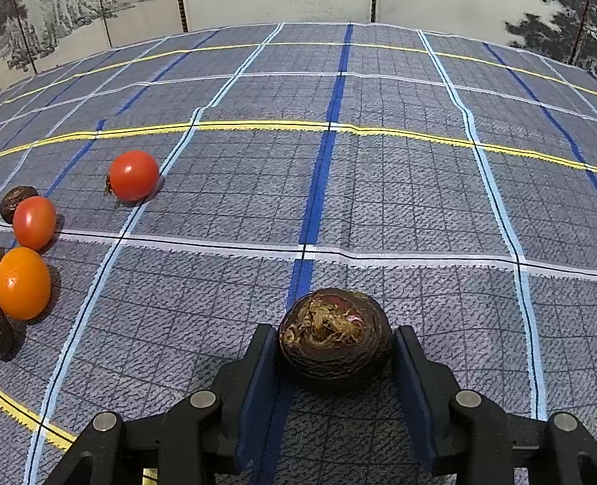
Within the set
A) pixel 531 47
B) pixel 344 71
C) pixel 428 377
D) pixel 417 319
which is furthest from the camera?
pixel 531 47

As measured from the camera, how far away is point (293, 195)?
180 millimetres

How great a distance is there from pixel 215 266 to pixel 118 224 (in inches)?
2.97

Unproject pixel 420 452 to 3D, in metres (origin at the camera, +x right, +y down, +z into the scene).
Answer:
(0.028, 0.051, 0.067)

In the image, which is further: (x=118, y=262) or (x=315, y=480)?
(x=118, y=262)

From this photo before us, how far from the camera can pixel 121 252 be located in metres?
0.163

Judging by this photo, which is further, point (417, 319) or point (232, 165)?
point (232, 165)

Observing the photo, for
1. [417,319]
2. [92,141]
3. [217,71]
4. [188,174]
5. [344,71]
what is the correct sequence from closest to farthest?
1. [417,319]
2. [188,174]
3. [92,141]
4. [344,71]
5. [217,71]

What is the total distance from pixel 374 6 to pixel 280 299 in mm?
795

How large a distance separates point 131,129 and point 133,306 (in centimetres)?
17.9

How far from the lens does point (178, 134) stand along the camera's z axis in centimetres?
23.5

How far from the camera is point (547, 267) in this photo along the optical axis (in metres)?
0.136

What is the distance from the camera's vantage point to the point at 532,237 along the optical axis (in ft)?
0.489

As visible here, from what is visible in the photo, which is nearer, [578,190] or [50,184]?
[578,190]

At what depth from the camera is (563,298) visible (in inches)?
4.86

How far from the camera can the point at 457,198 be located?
172 millimetres

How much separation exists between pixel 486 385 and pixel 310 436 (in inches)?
2.68

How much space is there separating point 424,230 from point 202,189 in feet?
0.407

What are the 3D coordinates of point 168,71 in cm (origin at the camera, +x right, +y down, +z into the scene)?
(-15.7, -20.0, 34.1)

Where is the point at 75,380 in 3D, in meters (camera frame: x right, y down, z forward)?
(-0.101, 0.060, 0.118)

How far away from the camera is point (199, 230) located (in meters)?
0.169

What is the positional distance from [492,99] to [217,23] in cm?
76.6

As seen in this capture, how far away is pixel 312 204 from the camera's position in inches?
6.86
